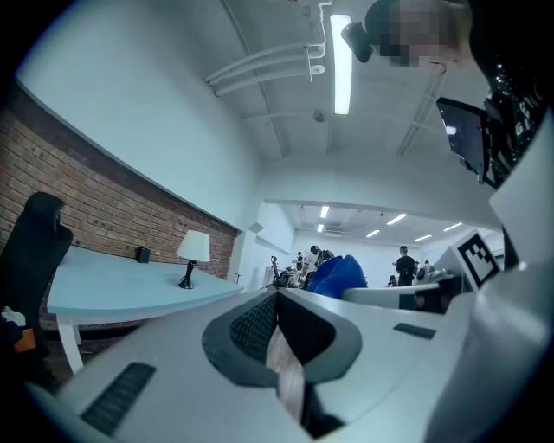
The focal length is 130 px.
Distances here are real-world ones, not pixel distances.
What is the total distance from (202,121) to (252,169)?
1312 millimetres

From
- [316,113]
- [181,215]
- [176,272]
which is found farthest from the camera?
[316,113]

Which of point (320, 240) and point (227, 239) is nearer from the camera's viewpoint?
point (227, 239)

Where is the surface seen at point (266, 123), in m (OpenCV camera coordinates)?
(-0.158, -1.729, 1.939)

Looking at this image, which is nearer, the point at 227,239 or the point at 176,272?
the point at 176,272

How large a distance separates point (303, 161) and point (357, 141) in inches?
45.85

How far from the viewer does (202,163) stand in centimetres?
130.3

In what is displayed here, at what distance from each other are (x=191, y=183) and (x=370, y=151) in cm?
323.8

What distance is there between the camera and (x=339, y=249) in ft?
19.346

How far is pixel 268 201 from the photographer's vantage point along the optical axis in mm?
2622

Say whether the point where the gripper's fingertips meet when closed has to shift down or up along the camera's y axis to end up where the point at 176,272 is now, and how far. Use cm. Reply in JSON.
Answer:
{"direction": "down", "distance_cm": 37.5}

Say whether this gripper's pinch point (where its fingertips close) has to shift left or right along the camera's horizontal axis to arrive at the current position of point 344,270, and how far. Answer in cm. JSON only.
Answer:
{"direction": "right", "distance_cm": 7.5}

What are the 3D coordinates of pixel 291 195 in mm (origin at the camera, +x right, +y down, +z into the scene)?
(299, -509, 2416)

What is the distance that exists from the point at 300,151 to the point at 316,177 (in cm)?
77.9

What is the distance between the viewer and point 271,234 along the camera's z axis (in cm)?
365.1

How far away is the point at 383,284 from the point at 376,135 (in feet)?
20.117

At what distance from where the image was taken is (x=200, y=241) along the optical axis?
73.9 centimetres

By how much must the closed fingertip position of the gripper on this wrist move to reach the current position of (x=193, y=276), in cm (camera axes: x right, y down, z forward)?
(-72.9, 41.9, 88.8)

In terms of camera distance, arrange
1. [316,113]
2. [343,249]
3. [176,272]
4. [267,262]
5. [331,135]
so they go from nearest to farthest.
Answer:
[176,272] < [316,113] < [331,135] < [267,262] < [343,249]

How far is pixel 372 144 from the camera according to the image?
6.609ft

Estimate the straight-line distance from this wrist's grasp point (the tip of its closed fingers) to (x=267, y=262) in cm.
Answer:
422.0

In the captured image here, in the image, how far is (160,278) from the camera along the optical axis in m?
0.683

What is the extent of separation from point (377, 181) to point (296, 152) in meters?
1.774

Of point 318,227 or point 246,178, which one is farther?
point 318,227

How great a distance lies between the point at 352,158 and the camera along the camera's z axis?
228.3 centimetres

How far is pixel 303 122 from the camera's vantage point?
191.9 cm

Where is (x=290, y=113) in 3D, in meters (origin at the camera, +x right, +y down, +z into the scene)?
(0.230, -1.674, 1.652)
